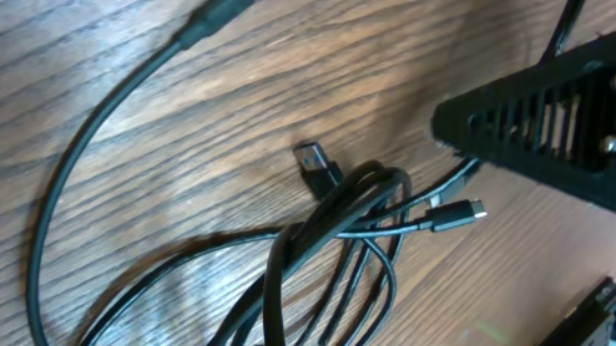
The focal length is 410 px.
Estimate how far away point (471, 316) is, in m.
0.32
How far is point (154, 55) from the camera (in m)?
0.14
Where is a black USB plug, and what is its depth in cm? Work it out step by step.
Pixel: (322, 173)
Edge pixels: (302, 177), (330, 159)
Span in pixels = √((330 − 302)² + (177 − 159)²) = 33 px
True span ≈ 1.6 cm
Distance = focal length × true span ÷ span in pixels = 410 × 1.6 ÷ 33 = 19.9 cm
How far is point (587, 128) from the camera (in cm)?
14.4
